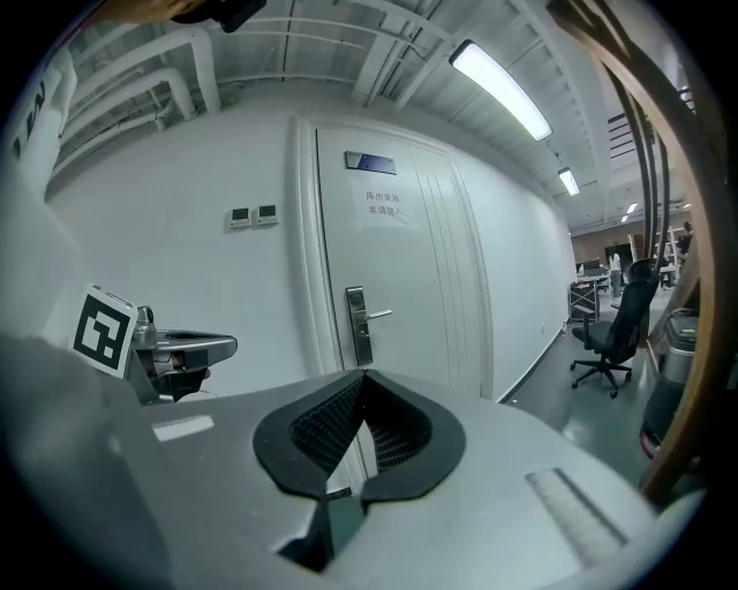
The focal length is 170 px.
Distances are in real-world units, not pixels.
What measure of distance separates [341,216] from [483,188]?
1213 mm

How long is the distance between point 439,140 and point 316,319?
4.817 feet

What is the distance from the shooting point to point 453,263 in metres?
0.910

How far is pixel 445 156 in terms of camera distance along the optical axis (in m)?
0.990

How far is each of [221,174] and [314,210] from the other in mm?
463

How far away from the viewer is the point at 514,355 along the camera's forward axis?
1.119 metres

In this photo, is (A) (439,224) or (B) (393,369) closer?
(B) (393,369)

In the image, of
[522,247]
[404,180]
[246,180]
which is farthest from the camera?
[522,247]

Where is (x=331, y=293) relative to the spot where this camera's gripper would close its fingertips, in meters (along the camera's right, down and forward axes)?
(-0.139, -0.041, 0.567)

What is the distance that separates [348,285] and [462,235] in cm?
76.8

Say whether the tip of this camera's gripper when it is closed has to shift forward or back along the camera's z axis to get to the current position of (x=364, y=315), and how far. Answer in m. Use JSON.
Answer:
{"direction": "forward", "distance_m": 0.597}

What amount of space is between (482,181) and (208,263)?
1.823 metres

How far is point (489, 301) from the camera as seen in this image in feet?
3.222

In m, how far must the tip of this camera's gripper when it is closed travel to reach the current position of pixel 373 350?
0.640

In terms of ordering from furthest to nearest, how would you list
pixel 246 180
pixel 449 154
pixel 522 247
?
1. pixel 522 247
2. pixel 449 154
3. pixel 246 180

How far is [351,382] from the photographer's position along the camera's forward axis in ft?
0.304

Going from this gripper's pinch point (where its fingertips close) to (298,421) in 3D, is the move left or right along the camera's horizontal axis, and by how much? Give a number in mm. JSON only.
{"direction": "left", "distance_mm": 21}

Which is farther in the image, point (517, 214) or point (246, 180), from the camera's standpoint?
point (517, 214)

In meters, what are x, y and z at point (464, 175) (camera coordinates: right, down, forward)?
(0.695, -0.836, 1.043)

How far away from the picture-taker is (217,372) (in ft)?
1.628

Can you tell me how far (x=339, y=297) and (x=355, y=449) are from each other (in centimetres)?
71.0

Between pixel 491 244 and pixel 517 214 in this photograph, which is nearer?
pixel 491 244

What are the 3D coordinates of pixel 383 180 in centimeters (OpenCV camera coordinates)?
(7.4, -55.6, 79.4)

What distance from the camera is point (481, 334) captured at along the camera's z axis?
3.152ft

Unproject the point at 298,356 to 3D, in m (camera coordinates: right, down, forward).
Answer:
(-0.268, 0.253, 0.612)

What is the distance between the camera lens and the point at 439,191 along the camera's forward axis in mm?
925

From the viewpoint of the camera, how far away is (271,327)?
587 mm
